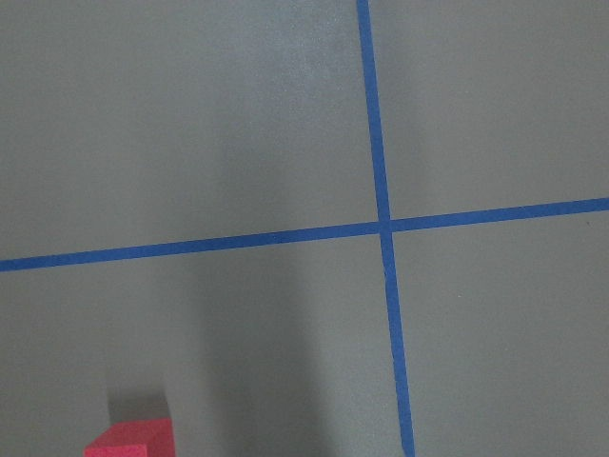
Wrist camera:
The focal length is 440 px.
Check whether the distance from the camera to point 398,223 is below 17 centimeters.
no
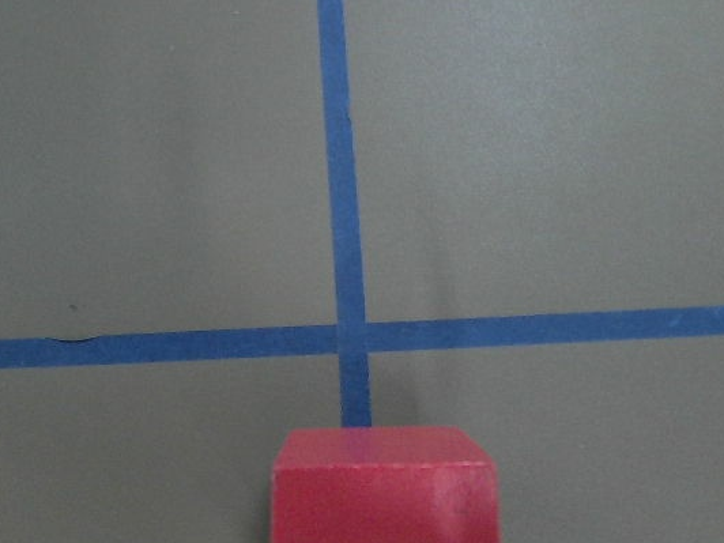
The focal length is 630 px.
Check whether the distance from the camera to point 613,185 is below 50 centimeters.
yes
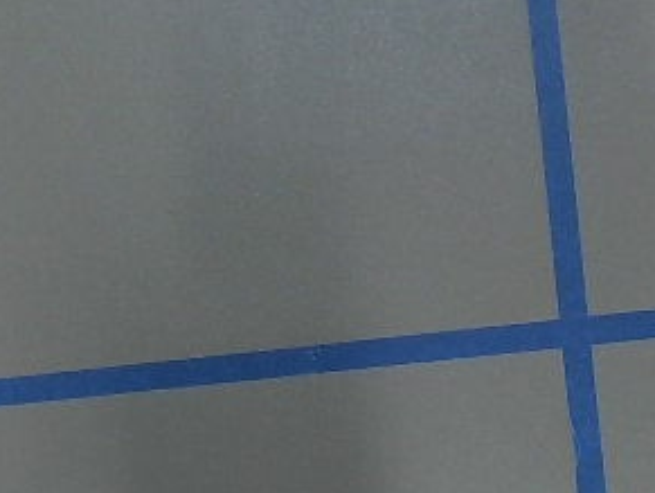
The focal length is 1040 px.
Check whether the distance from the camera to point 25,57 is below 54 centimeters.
yes
